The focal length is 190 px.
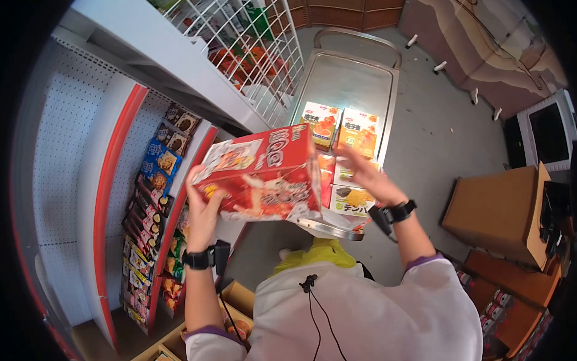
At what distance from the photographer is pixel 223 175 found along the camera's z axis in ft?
0.93

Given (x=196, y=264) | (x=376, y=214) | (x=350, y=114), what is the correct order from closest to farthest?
(x=196, y=264) < (x=376, y=214) < (x=350, y=114)

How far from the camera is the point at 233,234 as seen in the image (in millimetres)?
1419

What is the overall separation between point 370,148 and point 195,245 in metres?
0.55

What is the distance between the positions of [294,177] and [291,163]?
20 millimetres

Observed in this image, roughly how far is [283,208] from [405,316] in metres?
0.25

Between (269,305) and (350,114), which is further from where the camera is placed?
(350,114)

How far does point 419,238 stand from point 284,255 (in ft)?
4.09

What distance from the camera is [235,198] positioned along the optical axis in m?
0.32

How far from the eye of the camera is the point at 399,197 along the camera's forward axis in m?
0.33

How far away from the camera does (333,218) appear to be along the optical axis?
1.758 ft

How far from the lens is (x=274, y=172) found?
0.835 feet

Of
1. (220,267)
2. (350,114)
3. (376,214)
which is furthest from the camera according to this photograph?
(350,114)

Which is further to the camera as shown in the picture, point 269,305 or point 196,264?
point 269,305

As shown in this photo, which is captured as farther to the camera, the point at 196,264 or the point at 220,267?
the point at 220,267

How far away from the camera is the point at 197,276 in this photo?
287 millimetres

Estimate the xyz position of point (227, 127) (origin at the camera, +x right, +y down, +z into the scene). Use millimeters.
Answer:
(-501, -435, 1450)

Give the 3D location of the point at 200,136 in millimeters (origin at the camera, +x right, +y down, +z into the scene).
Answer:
(-300, -148, 580)

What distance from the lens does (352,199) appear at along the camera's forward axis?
584mm

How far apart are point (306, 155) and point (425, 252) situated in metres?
0.32

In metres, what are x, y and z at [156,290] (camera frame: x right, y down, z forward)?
(-0.695, 0.555, 0.670)

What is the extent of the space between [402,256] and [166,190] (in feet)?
2.43

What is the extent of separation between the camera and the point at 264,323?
0.30 m
